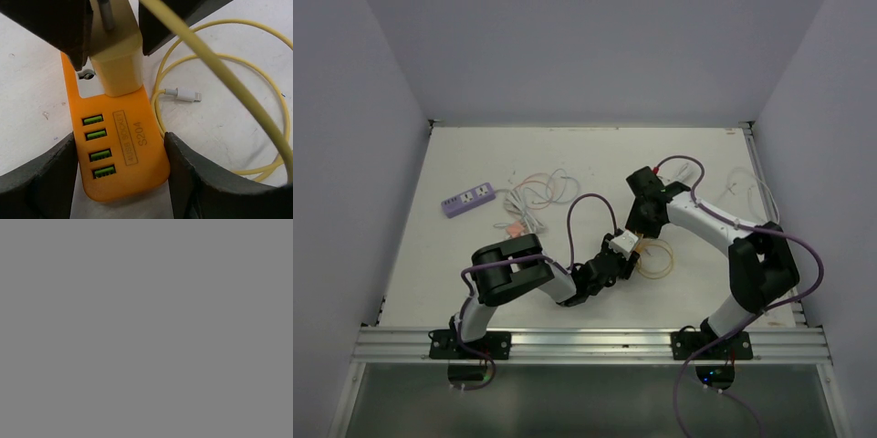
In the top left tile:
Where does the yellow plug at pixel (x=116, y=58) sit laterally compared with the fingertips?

Left 1 millimeter

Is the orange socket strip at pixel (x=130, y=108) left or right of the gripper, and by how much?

Right 4 millimeters

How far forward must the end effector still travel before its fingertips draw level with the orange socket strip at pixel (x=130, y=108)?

6 millimeters

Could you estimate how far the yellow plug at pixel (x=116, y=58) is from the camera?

101 millimeters

